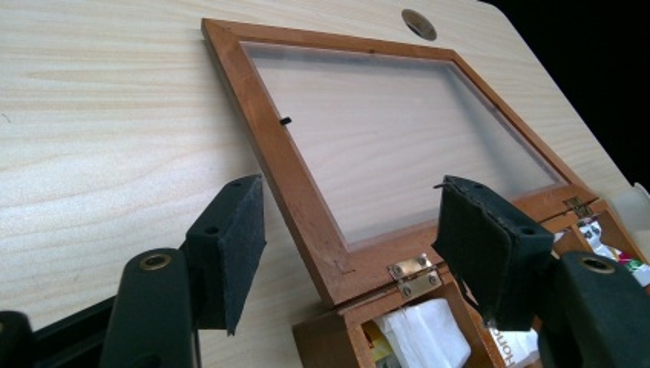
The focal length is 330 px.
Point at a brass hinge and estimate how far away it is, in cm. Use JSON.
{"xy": [414, 272], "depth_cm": 14.7}
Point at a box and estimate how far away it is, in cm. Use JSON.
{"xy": [373, 115], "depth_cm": 25.3}
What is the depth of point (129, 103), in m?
0.178
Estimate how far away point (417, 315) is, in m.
0.146
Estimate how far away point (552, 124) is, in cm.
41.5
